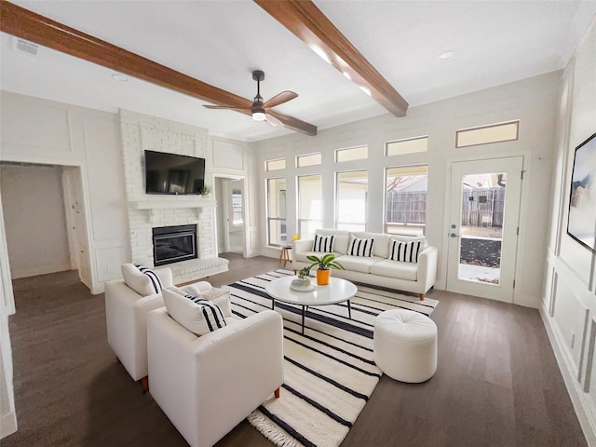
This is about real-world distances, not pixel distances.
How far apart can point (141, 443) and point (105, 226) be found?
3690 mm

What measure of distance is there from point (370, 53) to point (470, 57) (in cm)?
116

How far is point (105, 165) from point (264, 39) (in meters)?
3.41

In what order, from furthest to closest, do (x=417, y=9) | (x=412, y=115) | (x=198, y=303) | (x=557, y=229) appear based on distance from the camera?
(x=412, y=115), (x=557, y=229), (x=417, y=9), (x=198, y=303)

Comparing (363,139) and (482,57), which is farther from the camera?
(363,139)

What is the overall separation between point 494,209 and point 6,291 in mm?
6692

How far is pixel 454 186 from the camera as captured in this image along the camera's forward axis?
3.86 m

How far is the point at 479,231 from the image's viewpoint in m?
3.73

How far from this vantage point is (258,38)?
2418mm

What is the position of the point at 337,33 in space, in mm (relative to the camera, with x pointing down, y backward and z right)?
(-1740, -2297, 363)

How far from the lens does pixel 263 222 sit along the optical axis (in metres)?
6.64

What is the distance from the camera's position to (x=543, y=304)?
3137mm

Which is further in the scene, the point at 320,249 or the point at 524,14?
the point at 320,249

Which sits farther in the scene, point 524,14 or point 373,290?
point 373,290

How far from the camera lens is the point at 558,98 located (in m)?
3.07

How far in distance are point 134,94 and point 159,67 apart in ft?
3.58

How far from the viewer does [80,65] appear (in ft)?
9.29

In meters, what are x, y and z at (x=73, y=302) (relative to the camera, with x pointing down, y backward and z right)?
(1.16, -3.68, -3.31)

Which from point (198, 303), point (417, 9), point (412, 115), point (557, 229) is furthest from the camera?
point (412, 115)

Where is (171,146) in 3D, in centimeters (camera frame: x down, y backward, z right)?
(-148, -483, -244)

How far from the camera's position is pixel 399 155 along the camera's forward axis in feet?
14.5

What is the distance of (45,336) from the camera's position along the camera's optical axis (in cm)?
275

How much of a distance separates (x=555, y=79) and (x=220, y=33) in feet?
13.0
